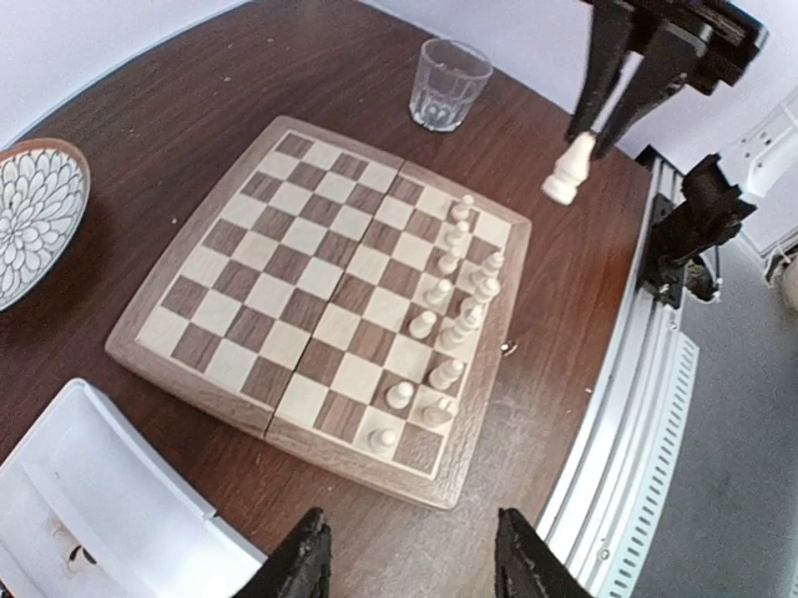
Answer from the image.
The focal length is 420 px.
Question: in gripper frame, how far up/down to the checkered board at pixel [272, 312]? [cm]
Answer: Down by 3.9 cm

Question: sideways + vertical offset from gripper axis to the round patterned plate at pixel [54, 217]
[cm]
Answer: Left by 34.7 cm, up by 4.6 cm

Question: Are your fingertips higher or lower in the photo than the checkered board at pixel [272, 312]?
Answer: Lower

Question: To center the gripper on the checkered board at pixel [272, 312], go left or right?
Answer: Left

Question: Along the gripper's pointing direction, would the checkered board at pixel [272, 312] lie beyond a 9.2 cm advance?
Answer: Yes

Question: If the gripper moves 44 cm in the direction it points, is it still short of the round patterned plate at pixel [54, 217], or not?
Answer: No

